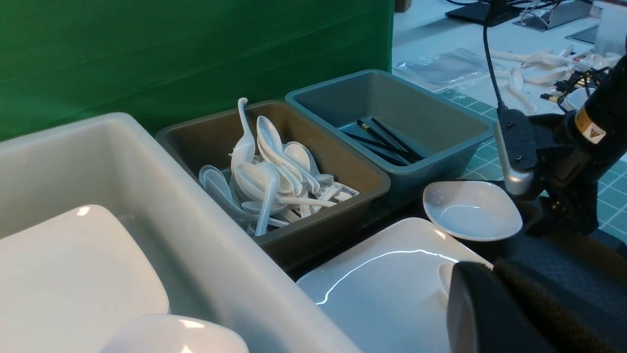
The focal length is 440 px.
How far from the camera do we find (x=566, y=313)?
90 millimetres

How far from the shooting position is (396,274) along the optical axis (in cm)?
54.7

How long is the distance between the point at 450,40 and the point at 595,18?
0.601 meters

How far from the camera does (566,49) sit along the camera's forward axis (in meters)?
1.244

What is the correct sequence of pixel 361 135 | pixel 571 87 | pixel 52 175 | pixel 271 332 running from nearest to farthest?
pixel 271 332
pixel 52 175
pixel 361 135
pixel 571 87

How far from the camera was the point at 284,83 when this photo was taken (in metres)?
0.777

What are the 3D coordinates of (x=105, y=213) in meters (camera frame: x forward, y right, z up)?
(0.532, -0.250, -0.037)

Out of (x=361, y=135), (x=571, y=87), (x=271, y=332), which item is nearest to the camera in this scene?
(x=271, y=332)

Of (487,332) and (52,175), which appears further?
(52,175)

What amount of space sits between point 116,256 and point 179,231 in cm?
7.1

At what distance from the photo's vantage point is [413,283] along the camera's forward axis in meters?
0.537

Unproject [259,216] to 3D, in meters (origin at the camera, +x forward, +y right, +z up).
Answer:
(0.553, -0.070, -0.044)

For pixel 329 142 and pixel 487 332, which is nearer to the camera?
pixel 487 332

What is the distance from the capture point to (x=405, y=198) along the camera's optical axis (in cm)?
64.9

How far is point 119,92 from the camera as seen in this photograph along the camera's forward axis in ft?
2.019

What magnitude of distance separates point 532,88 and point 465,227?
23.07 inches

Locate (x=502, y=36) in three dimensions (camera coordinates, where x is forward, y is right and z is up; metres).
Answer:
(1.356, 0.571, 0.445)

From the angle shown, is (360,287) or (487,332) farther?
(360,287)

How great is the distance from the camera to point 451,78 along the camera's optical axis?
1.082 meters

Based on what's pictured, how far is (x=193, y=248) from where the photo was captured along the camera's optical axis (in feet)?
1.588

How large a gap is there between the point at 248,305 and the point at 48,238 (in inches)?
10.63

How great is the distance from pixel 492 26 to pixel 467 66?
393mm

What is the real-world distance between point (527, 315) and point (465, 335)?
0.015 meters
